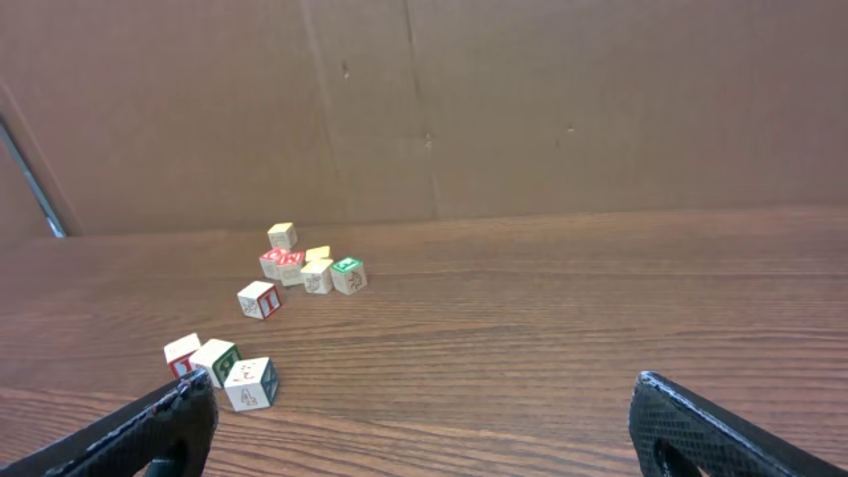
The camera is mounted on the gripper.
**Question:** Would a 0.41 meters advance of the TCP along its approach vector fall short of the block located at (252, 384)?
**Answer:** Nope

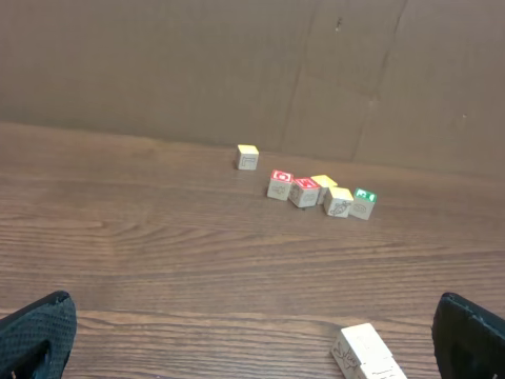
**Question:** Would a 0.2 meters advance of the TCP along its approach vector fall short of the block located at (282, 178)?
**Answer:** Yep

